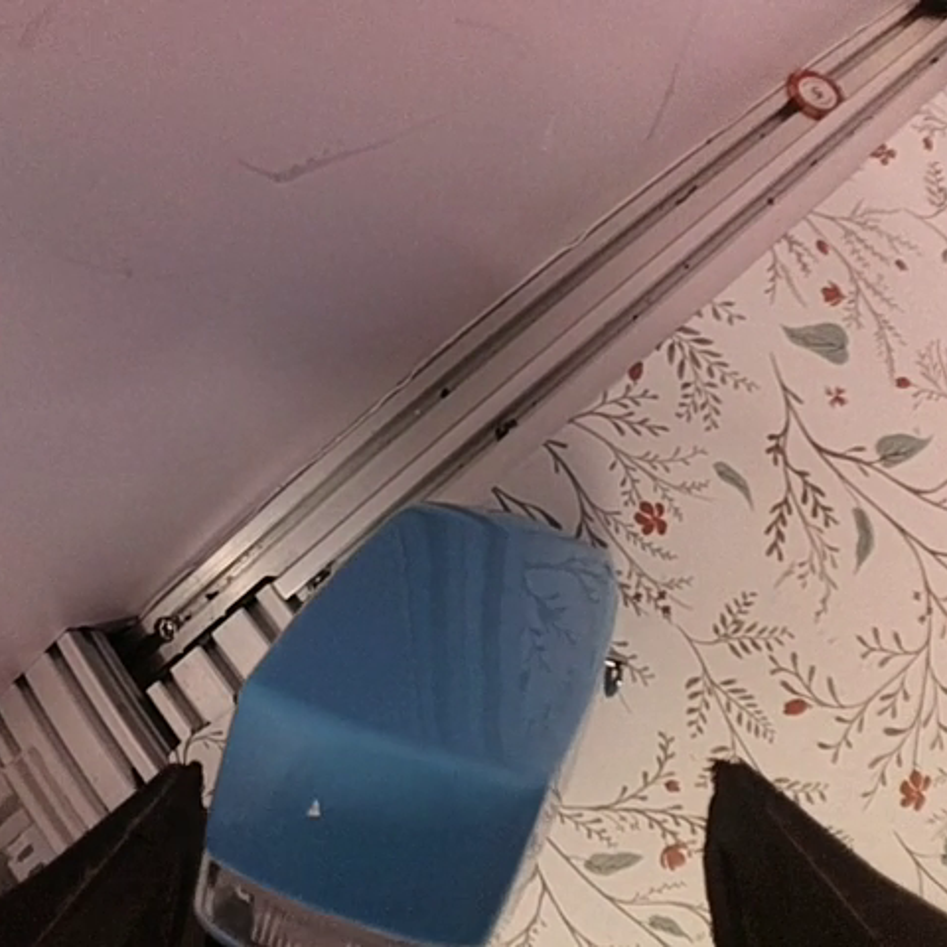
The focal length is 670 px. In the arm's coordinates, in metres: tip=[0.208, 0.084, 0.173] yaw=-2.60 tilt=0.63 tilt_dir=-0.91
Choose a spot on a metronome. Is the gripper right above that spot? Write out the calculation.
Metronome: pixel (411, 732)
Where the gripper would land: (456, 805)
Gap right in the image ≈ -0.004 m
Gap up in the image ≈ 0.017 m
Image right, in the arm's axes = (cos(yaw), sin(yaw)) = (cos(-2.60), sin(-2.60)) = (-0.857, -0.516)
Image up, in the arm's axes = (-sin(yaw), cos(yaw)) = (0.516, -0.857)
Move = gap right × image right + gap up × image up = -0.004 × (-0.857, -0.516) + 0.017 × (0.516, -0.857) = (0.012, -0.013) m
Goal = tip + move = (0.208, 0.084) + (0.012, -0.013) = (0.220, 0.071) m
Distance to move = √(0.012² + (-0.013)²) = 0.018 m
Lined up (within 0.02 m)? 0.018 < 0.02, so yes
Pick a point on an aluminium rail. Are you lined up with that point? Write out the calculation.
Aluminium rail: pixel (618, 296)
Where the gripper would land: (456, 805)
Gap right in the image ≈ 0.059 m
Gap up in the image ≈ 0.169 m
Image right, in the arm's axes = (cos(yaw), sin(yaw)) = (cos(-2.60), sin(-2.60)) = (-0.857, -0.516)
Image up, in the arm's axes = (-sin(yaw), cos(yaw)) = (0.516, -0.857)
Move = gap right × image right + gap up × image up = 0.059 × (-0.857, -0.516) + 0.169 × (0.516, -0.857) = (0.037, -0.175) m
Goal = tip + move = (0.208, 0.084) + (0.037, -0.175) = (0.245, -0.091) m
Distance to move = √(0.037² + (-0.175)²) = 0.179 m
Lined up (within 0.02 m)? 0.179 ≥ 0.02, so no
